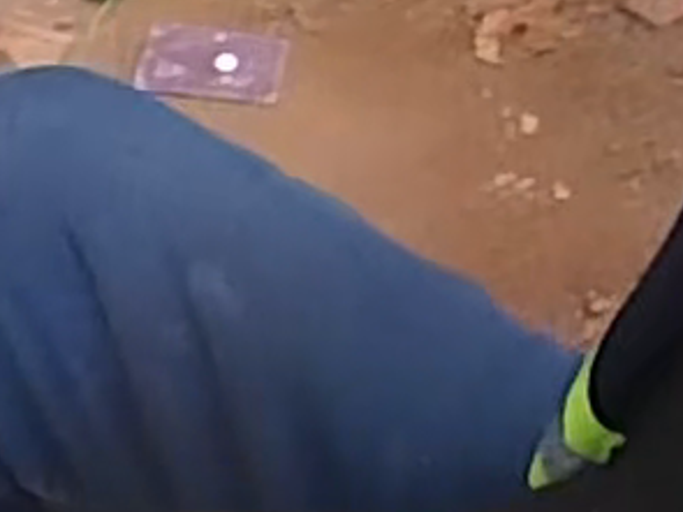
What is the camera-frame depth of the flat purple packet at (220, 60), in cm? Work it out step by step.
Edge pixels: (137, 58), (285, 69)
Physical size across the line of sight: about 12.9 cm
Size in pixels = sqrt((285 - 137)^2 + (69 - 58)^2) = 148 px
Focal length: about 1610 px
Depth = focal length * physical size / size in pixels = 1610 * 12.9 / 148 = 140.3 cm
